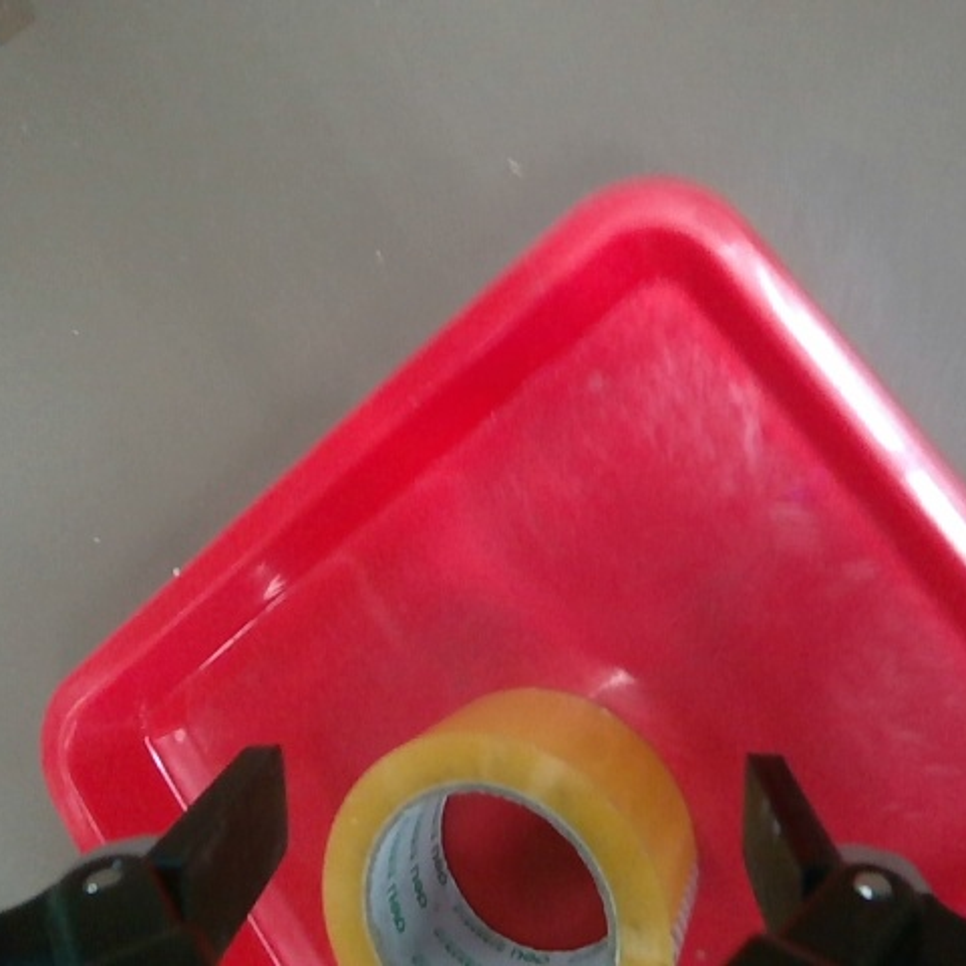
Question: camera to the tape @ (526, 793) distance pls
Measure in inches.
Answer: The tape @ (526, 793) sits 8.1 inches from the camera.

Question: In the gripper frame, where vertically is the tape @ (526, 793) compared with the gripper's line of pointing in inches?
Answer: The gripper's vertical error to the tape @ (526, 793), expressed in its own frame, is 1.0 inches down.

